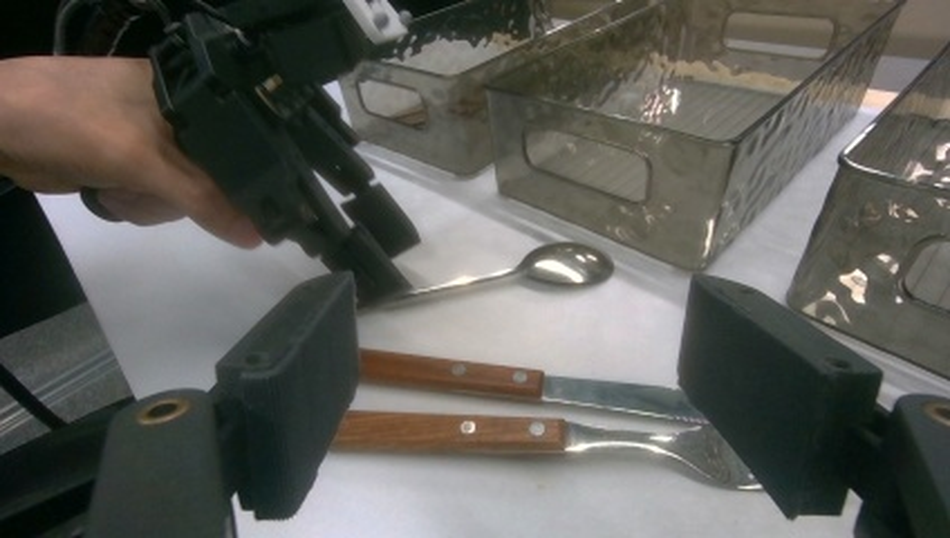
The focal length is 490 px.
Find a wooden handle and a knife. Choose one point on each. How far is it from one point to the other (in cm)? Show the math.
Wooden handle: pixel (384, 431), depth ≈ 19.5 cm
Knife: pixel (386, 366), depth ≈ 22.2 cm
Offset across the image ≈ 2.1 cm
Depth offset = 22.2 - 19.5 = 2.7 cm
Total distance = √(offset across the image² + depth offset²) = √(2.1² + 2.7²) = 3.4 cm
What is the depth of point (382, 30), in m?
0.186
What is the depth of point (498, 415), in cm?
19.2
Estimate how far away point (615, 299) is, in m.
0.253
